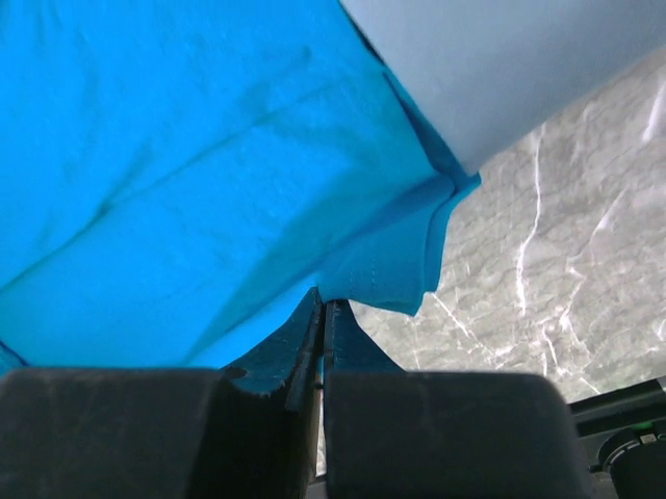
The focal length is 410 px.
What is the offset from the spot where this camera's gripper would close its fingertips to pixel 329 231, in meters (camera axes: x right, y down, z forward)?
(-0.001, -0.027, 0.075)

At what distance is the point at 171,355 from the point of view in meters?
0.301

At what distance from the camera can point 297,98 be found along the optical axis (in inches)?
7.49

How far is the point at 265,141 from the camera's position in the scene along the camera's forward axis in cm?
20.5

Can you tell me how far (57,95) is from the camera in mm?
212

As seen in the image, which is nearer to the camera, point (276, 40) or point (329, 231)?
point (276, 40)

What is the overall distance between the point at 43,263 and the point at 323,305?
0.821 ft

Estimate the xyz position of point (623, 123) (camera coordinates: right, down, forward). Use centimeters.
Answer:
(12.1, -5.3, 17.3)

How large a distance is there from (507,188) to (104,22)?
0.675 ft

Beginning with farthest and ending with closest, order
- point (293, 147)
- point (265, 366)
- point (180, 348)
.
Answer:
1. point (180, 348)
2. point (293, 147)
3. point (265, 366)

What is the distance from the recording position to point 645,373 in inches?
9.21

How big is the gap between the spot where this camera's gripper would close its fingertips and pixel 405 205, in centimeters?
7.6

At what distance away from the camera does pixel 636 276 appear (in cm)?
20.6

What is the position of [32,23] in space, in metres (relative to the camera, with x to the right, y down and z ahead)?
(-0.149, -0.109, 0.196)

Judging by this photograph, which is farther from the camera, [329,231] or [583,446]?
[583,446]

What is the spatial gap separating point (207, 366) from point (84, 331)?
98mm

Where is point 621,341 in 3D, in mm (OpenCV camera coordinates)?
(157, 53, 226)

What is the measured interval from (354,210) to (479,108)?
84 millimetres

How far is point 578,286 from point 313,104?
0.541 ft

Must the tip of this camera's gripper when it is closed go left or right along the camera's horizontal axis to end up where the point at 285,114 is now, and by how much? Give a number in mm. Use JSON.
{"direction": "left", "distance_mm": 21}

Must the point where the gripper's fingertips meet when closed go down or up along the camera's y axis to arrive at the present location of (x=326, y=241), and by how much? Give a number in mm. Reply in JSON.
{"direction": "up", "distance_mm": 22}

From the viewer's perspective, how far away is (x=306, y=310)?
0.118 meters

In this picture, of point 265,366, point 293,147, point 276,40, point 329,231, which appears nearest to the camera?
point 265,366

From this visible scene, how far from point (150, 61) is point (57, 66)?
5.4 cm

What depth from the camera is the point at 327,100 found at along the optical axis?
0.189 metres

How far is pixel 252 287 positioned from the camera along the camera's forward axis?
0.834ft

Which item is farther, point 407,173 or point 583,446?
point 583,446
